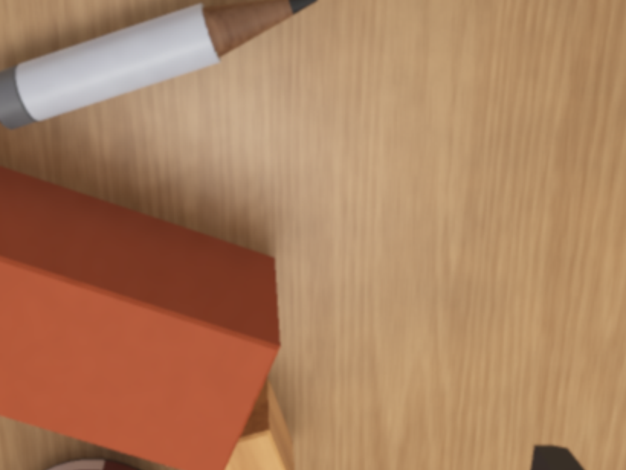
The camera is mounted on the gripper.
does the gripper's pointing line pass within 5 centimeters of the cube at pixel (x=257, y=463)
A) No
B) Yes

A

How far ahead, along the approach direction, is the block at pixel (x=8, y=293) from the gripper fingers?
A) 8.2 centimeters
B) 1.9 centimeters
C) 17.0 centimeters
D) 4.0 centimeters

A

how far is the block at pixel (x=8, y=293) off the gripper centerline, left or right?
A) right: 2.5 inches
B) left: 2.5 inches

B

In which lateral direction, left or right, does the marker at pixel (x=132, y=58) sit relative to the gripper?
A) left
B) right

A

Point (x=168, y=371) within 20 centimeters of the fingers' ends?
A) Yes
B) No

A

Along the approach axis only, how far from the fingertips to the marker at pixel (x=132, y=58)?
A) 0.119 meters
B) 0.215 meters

A

